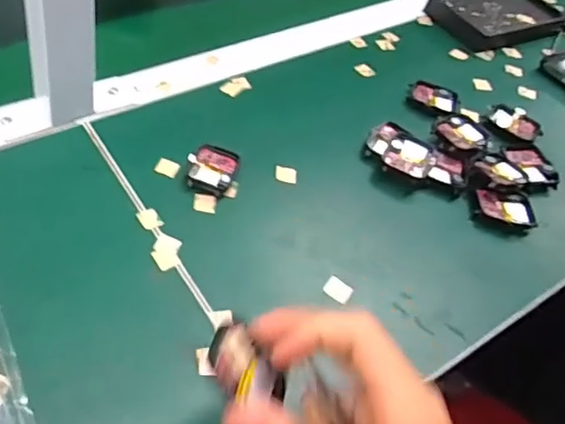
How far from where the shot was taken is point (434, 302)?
1.407 feet

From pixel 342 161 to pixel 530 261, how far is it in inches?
6.13

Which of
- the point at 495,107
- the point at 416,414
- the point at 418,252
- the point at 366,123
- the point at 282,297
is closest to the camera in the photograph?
the point at 416,414

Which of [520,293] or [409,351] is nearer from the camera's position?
[409,351]

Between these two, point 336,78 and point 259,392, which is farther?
point 336,78

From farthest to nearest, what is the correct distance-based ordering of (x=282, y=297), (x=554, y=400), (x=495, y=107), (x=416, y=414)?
(x=554, y=400) → (x=495, y=107) → (x=282, y=297) → (x=416, y=414)

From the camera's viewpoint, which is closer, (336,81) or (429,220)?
(429,220)

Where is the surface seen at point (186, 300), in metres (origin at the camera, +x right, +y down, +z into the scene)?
(-0.065, 0.058, 0.379)

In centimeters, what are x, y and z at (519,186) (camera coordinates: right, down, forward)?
(18.6, -2.5, 50.2)

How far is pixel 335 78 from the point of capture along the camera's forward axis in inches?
22.32

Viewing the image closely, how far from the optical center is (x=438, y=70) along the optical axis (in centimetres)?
61.5

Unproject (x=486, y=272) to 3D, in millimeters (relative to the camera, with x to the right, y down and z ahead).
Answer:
(146, 41, 466)

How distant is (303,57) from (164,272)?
0.291m

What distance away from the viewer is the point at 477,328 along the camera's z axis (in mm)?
426

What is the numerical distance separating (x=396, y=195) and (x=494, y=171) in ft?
0.294

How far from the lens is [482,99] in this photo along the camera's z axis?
0.592m

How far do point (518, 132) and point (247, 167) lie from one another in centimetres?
26.3

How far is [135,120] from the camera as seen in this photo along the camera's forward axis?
1.528ft

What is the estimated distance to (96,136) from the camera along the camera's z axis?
443 millimetres

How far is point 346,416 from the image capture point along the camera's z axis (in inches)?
10.38

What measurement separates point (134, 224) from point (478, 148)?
0.303 meters

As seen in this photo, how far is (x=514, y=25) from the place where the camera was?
672 mm

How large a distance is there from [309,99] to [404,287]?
0.199 metres
